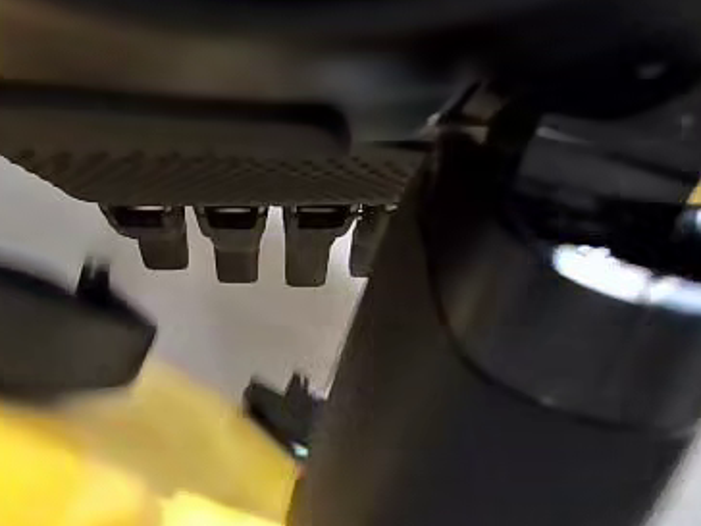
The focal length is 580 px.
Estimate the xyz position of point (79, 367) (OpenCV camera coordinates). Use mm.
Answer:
(-76, 29, 154)

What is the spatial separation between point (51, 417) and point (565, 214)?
13.7 cm

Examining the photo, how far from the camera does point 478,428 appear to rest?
0.196ft

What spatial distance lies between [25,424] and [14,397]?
0.072 feet

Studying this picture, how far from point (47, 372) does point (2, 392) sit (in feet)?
0.040

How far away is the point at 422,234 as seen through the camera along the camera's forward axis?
6.3 centimetres

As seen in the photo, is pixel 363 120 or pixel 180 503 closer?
pixel 363 120

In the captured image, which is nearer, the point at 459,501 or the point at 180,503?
the point at 459,501

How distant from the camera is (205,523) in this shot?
0.122 m

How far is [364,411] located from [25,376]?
119mm

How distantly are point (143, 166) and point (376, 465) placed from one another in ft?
0.154

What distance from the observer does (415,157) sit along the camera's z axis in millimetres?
68

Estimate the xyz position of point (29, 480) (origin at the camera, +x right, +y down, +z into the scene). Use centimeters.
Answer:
(-6.3, 4.3, 10.5)

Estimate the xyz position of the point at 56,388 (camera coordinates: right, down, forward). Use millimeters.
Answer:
(-82, 35, 153)

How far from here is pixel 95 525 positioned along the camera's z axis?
0.103 meters

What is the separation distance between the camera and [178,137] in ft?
0.198

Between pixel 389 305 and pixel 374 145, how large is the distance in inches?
0.68

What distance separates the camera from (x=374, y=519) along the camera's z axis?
0.066 m

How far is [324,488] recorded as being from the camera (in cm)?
7.1

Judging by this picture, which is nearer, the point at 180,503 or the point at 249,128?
the point at 249,128

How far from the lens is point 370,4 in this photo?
51 mm
